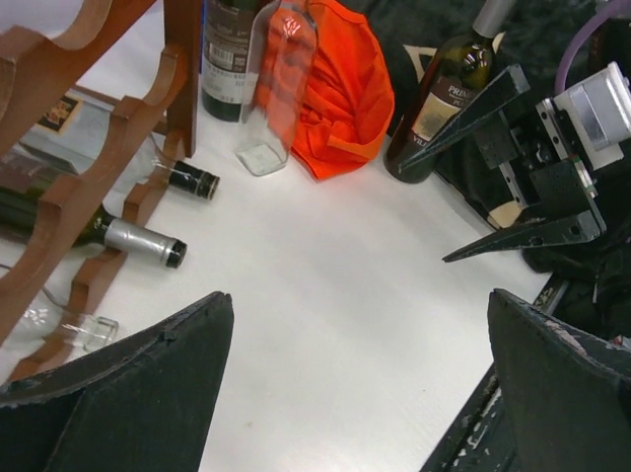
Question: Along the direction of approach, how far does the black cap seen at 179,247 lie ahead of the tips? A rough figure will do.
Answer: Approx. 18 centimeters.

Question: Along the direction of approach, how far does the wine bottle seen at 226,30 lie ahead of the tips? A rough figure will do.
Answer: Approx. 41 centimeters.

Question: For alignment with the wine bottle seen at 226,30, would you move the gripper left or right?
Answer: For the wine bottle seen at 226,30, it's left.

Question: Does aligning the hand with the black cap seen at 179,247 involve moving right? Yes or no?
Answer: No.

